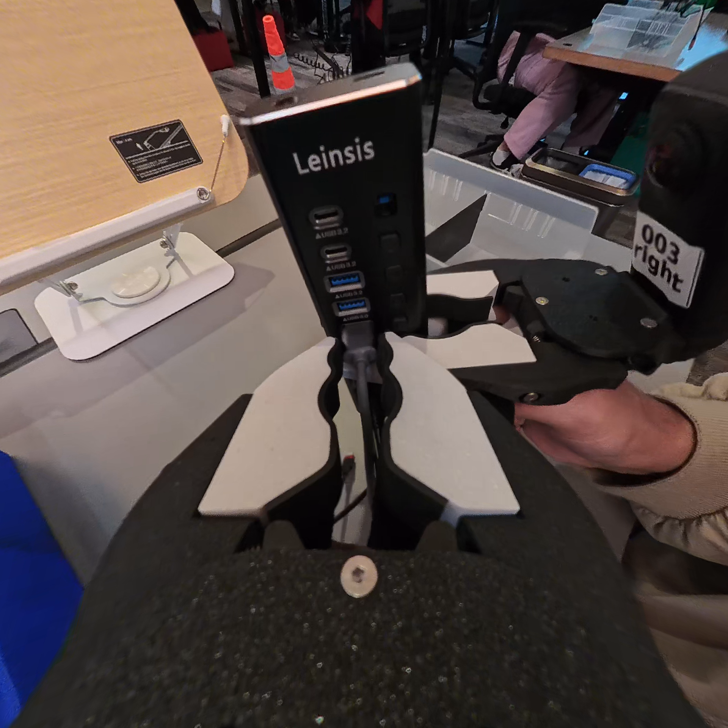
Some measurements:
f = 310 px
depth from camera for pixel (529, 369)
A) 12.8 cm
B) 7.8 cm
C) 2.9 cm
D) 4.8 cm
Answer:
A
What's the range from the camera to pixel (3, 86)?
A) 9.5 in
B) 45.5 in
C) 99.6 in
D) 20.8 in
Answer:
A
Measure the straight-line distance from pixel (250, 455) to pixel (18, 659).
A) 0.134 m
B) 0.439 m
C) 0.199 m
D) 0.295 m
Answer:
C
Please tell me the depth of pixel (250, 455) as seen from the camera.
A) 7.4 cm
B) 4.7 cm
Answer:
A
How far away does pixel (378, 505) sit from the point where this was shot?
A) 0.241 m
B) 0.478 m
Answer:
A
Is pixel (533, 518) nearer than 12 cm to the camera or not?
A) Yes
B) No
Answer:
A
